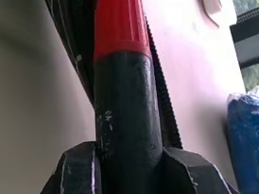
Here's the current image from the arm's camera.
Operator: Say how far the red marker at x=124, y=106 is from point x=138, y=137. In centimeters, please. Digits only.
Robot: 1.0
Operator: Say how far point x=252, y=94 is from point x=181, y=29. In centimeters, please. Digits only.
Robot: 12.1
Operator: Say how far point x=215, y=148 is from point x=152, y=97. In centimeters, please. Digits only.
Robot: 35.5
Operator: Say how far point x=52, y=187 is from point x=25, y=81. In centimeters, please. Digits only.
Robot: 13.7
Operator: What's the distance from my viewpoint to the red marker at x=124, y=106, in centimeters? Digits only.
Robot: 9.3
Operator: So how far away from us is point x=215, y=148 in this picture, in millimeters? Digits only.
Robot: 437
